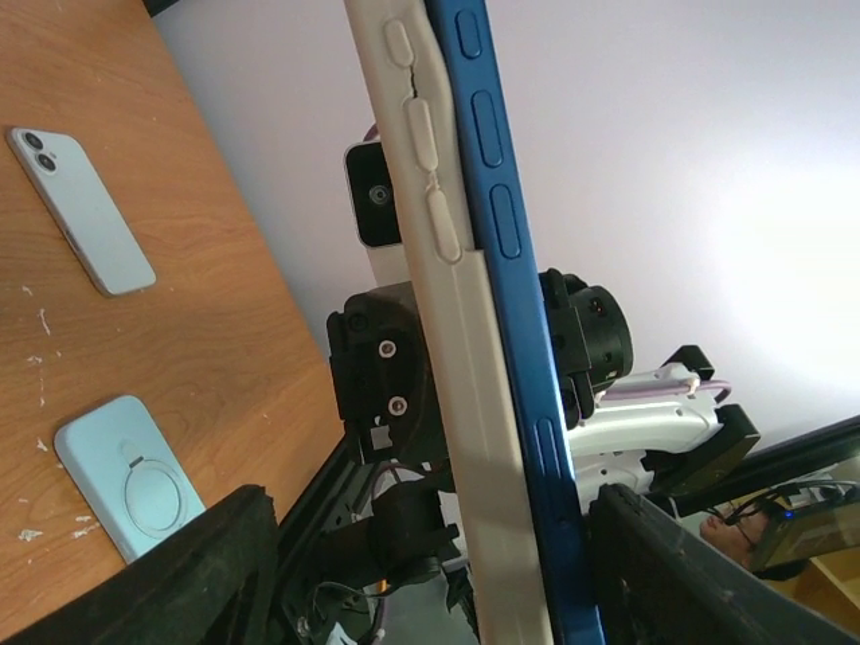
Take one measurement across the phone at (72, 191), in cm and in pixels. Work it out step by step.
Actual size ≈ 14.6 cm
Endpoints: (36, 130), (132, 290)
Apparent size = √((132 - 36)² + (290 - 130)²) = 187 px
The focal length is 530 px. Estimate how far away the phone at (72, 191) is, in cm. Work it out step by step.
Depth = focal length · actual size / apparent size = 530 · 14.6 / 187 = 41.4 cm
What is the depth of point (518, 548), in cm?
8.7
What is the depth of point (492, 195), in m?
0.077
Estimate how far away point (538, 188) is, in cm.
75.6
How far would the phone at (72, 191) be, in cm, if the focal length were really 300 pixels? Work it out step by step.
Depth = focal length · actual size / apparent size = 300 · 14.6 / 187 = 23.4 cm
